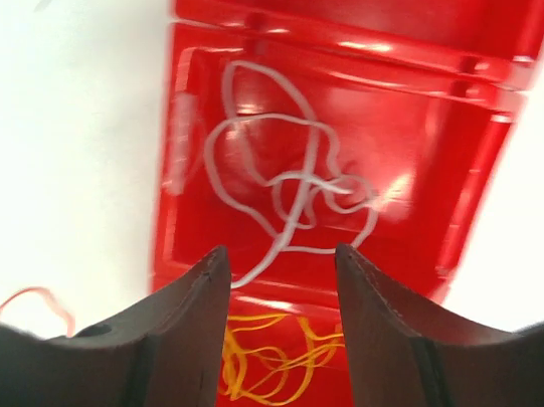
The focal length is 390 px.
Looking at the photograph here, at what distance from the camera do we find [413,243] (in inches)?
10.13

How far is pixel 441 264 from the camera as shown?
0.751 feet

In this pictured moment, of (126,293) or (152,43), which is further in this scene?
(126,293)

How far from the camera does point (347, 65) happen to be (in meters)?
0.16

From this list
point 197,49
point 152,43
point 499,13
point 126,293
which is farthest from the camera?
point 126,293

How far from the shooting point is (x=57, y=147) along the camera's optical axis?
261 mm

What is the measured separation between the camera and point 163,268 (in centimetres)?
19.8

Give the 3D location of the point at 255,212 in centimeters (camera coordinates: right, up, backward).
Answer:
(-1.0, -0.6, -26.0)

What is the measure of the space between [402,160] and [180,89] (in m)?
0.15

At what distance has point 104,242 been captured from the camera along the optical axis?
0.933 feet

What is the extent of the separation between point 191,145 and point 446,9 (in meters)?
0.16

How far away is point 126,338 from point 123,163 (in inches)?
8.47

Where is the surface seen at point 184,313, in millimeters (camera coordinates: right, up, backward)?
(-19, -23, -84)

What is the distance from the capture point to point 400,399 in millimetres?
66

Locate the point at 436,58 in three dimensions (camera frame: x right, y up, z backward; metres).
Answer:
(0.067, 0.059, -0.157)

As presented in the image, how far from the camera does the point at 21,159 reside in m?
0.27

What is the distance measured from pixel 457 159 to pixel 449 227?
4.0 centimetres

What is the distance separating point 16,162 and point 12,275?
0.09 metres

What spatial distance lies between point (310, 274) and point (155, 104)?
0.470ft

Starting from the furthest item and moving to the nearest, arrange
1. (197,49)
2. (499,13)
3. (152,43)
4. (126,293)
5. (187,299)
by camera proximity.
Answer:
(126,293), (152,43), (499,13), (197,49), (187,299)

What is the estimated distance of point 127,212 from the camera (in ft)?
0.90

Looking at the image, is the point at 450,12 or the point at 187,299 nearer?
the point at 187,299
